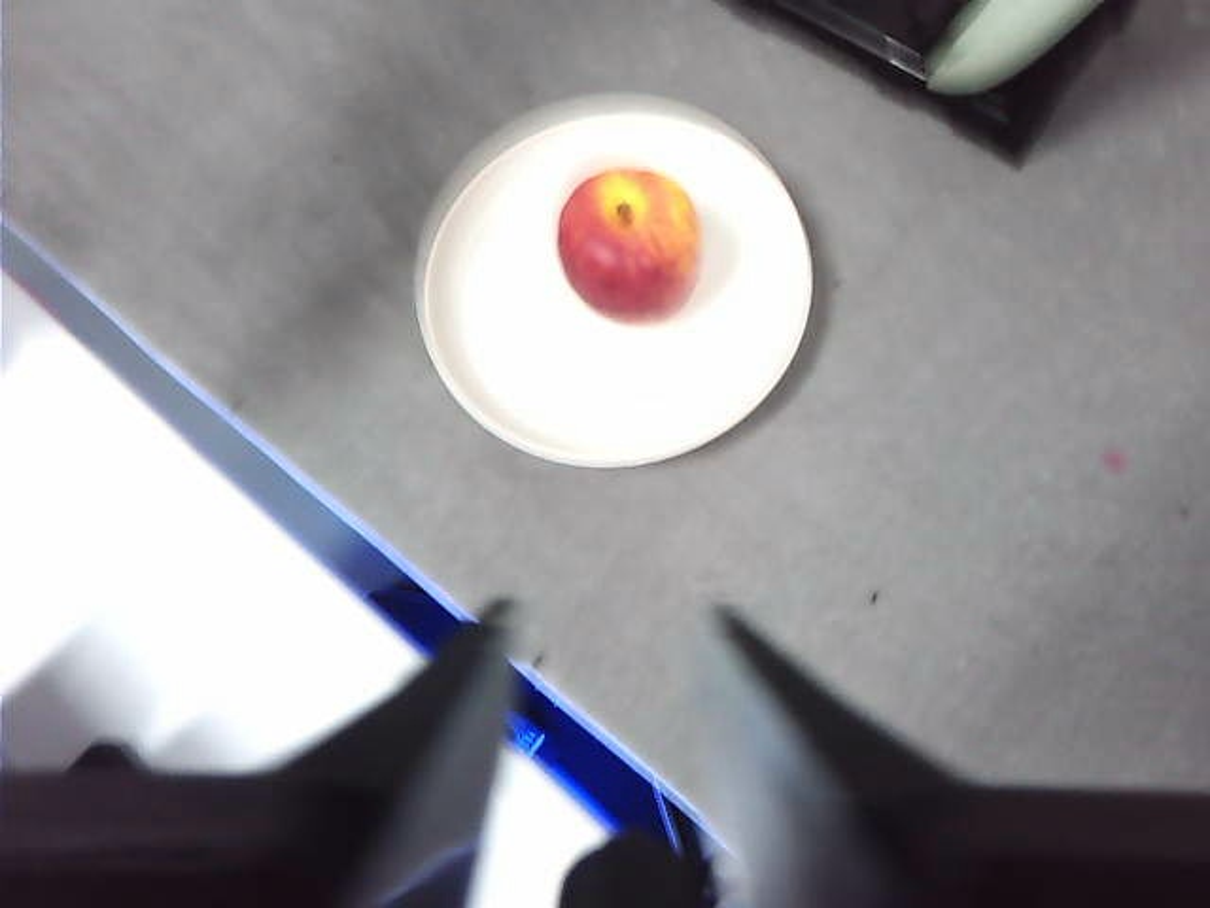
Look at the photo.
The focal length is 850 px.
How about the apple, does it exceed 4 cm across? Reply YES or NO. YES
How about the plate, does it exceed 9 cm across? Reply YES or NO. YES
